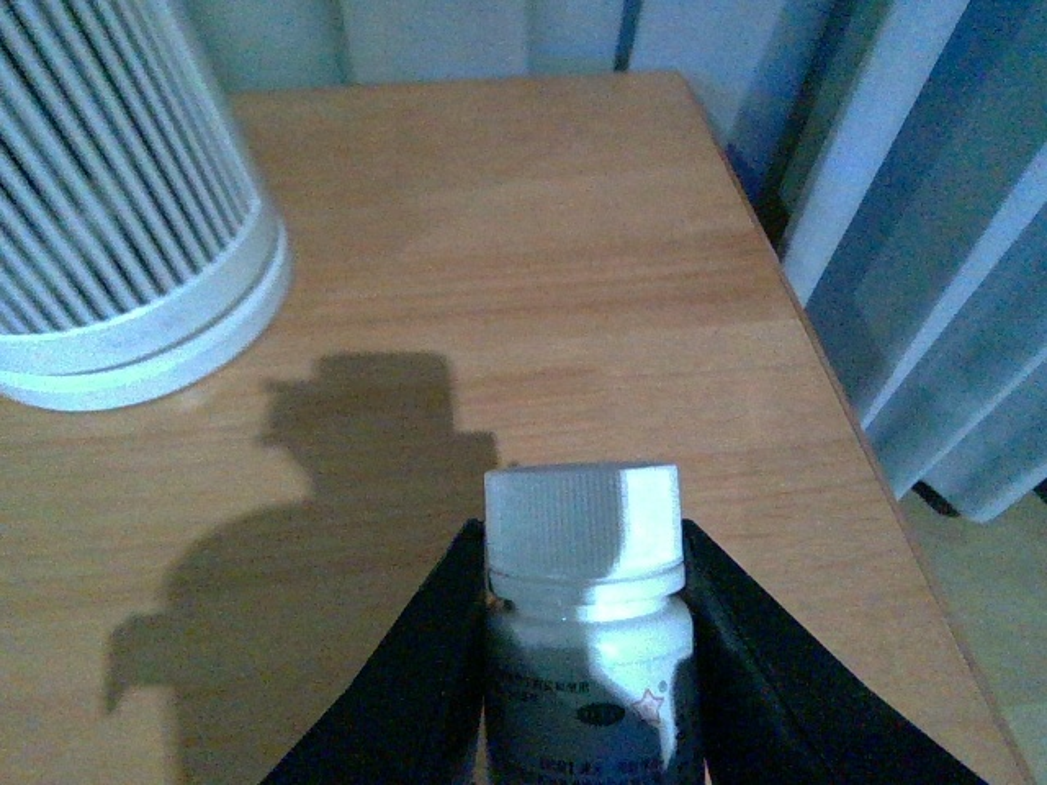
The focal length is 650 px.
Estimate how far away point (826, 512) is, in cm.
20.5
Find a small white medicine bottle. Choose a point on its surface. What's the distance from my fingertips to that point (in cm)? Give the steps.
Where the fingertips would meet: pixel (575, 546), depth ≈ 10.0 cm
Small white medicine bottle: pixel (591, 699), depth ≈ 7.4 cm
Ahead = object depth − fingertip depth = 7.4 − 10.0 = -2.6 cm
Right of the fingertips ≈ 0.0 cm
Down from the fingertips ≈ 1.1 cm
Straight-line distance = √(ahead² + right² + down²) = √((-2.6)² + 0.0² + 1.1²) = 2.8 cm
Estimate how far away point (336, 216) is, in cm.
28.4
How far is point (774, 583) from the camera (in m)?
0.191
